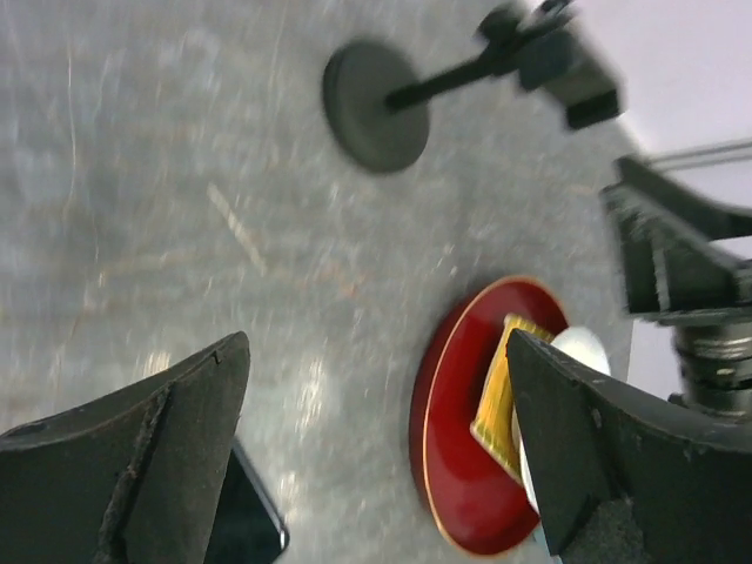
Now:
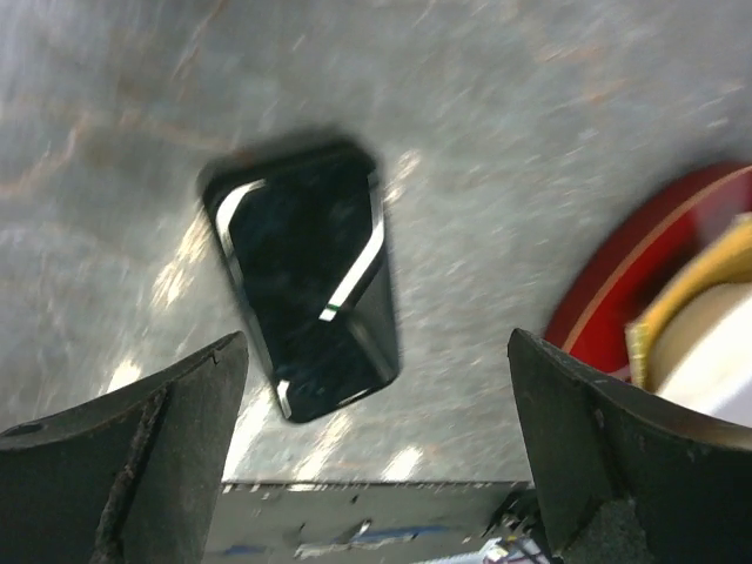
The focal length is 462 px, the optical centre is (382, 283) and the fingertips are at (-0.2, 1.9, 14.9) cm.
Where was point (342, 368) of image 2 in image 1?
[236, 552]
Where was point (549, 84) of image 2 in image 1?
[312, 296]
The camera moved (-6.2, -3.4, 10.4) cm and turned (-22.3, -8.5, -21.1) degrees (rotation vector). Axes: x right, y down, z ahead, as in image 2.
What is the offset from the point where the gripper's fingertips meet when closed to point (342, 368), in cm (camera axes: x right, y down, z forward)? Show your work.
In image 1: (236, 552)
Lens distortion: small
Without the rotation = (236, 552) rotated by (22.3, 8.5, 21.1) degrees = (276, 298)
Disparity in y = 298 − 368 = -70 px
Pixels from centre = 298 − 283 = 15 px
Depth = (focal length × move down − pixels from centre × move ahead) / disparity = (462 × (-3.4) − 15 × 10.4) / (-70) = (-1570.8 − 156) / (-70) = -1726.8 / (-70) = 24.7 cm
Right of the camera = (x − centre x) × depth / focal length = (342 − 382) × 24.7 / 462 = -2.1 cm
Down from the camera = (y − centre y) × depth / focal length = (368 − 283) × 24.7 / 462 = 4.5 cm
From the fingertips = (right, down, depth) − fingertips = (-2.1, 4.5, 24.7) − (-0.2, 1.9, 14.9) = (-1.9, 2.6, 9.8) cm
Would the fingertips close on that exact spot? no
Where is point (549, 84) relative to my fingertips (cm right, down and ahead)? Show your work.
In image 1: (312, 296)
Lens distortion: small
Without the rotation = (312, 296) rotated by (22.3, 8.5, 21.1) degrees = (412, 98)
Disparity in x = 412 − 549 = -137 px
Pixels from centre = 412 − 382 = 30 px
Depth = (focal length × move right − pixels from centre × move ahead) / disparity = (462 × (-6.2) − 30 × 10.4) / (-137) = (-2864.4 − 312) / (-137) = -3176.4 / (-137) = 23.2 cm
Right of the camera ≈ 8.4 cm
Down from the camera ≈ -10.1 cm
From the fingertips = (right, down, depth) − fingertips = (8.4, -10.1, 23.2) − (-0.2, 1.9, 14.9) = (8.6, -12.0, 8.3) cm
Would the fingertips close on that exact spot? no
